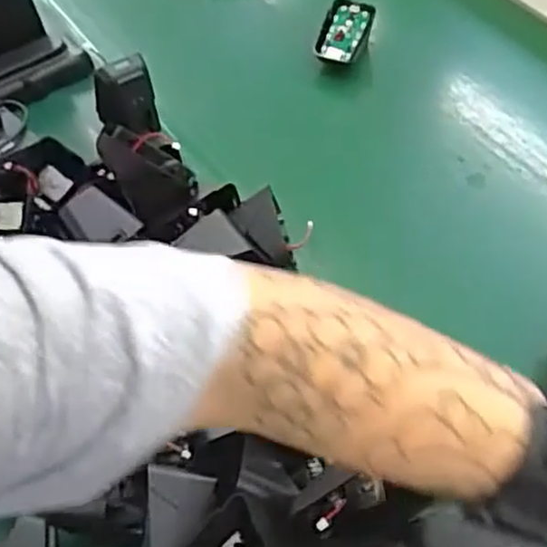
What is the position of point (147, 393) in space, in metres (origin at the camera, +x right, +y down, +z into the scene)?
(-0.041, 0.040, 0.246)

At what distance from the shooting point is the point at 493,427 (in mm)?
266

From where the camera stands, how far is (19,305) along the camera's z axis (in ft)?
0.750

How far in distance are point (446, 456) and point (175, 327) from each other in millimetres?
115

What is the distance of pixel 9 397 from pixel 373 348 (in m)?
0.125

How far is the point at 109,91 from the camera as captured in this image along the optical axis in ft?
1.888

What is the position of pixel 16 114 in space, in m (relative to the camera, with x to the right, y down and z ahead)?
(-0.195, -0.124, 0.576)

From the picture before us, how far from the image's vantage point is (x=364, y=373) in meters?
0.265

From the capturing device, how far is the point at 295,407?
0.882 feet

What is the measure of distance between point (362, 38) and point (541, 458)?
0.495 meters

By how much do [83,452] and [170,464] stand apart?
0.165 metres

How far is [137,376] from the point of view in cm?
24.0

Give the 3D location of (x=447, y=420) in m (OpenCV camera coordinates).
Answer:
(0.068, 0.057, 0.264)

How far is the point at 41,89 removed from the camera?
64.7 cm

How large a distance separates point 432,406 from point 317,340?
5.1 cm

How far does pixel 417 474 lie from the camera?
276 millimetres

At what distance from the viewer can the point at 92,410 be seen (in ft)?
0.789
